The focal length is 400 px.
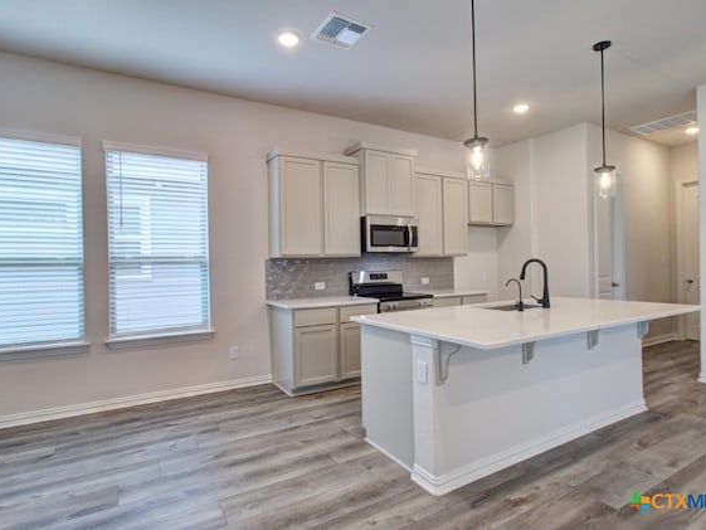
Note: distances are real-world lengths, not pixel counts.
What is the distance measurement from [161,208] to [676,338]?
276 inches

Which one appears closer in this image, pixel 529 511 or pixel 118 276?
pixel 529 511

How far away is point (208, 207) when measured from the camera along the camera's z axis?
12.4 feet

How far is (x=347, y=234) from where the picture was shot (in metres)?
4.25

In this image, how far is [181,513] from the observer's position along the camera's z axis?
1.95m

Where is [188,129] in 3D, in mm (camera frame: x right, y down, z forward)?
(-1544, -1270, 3712)

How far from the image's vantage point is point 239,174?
3968mm

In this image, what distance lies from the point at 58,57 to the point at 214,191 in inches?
60.7

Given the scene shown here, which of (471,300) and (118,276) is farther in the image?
(471,300)

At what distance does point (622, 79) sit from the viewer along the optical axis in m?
3.80

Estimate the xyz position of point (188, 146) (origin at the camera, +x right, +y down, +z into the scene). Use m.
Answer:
(-1.54, -1.11, 3.71)

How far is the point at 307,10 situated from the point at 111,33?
142cm

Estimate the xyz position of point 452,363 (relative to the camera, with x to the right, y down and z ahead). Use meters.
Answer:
(0.52, 0.52, 2.16)

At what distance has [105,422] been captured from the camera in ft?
10.0

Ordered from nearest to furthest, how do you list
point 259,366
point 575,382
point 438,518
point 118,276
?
point 438,518, point 575,382, point 118,276, point 259,366

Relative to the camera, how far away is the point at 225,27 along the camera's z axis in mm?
2764

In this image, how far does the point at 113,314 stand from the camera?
11.1ft

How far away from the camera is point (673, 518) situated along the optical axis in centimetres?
195

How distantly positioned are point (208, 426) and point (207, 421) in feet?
0.35

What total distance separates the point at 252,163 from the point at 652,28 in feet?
11.2

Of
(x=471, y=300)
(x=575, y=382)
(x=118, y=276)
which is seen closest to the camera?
(x=575, y=382)

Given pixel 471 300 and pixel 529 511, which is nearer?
pixel 529 511

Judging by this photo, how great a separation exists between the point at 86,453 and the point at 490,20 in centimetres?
396
